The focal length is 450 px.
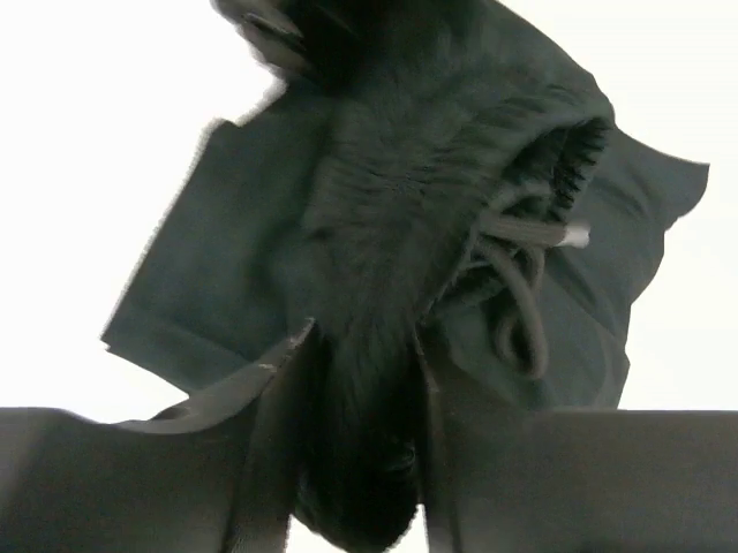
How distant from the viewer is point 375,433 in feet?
0.381

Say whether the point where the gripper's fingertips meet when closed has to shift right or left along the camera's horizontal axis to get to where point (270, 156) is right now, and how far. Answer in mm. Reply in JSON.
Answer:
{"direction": "left", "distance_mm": 41}

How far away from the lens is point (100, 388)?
212 millimetres

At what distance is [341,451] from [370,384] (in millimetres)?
19

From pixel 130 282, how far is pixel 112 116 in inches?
2.86

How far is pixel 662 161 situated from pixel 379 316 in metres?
0.209

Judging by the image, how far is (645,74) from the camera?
25.4cm

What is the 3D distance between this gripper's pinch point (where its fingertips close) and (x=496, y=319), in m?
0.071

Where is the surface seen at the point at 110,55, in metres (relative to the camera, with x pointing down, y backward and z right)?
(-0.092, -0.190, -0.114)

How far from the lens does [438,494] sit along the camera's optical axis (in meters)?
0.072

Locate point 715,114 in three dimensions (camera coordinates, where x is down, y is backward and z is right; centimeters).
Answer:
(-9.6, -27.0, 20.3)

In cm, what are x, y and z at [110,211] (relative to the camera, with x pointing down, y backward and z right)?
(-2.8, -20.0, -12.0)

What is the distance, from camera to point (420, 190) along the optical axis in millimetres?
133

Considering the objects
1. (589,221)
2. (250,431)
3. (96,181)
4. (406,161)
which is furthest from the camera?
(589,221)

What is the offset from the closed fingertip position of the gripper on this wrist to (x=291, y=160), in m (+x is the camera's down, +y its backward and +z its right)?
(-0.066, -0.041, -0.031)

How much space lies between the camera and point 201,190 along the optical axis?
19.9cm

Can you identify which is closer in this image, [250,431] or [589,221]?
[250,431]

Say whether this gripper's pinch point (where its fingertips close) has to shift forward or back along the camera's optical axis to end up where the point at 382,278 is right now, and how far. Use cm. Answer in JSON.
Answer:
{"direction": "back", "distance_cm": 2.6}

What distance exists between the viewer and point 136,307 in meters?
0.199

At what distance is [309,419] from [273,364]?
0.096 feet

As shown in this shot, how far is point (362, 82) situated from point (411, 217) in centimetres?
7.5

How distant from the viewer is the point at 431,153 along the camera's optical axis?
140 millimetres

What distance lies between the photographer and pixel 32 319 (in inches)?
7.87

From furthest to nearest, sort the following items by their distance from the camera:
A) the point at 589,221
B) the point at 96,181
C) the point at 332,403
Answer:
the point at 589,221 → the point at 96,181 → the point at 332,403

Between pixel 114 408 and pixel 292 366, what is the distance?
0.155m

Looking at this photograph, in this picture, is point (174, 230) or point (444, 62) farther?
point (174, 230)

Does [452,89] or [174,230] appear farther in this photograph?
[174,230]
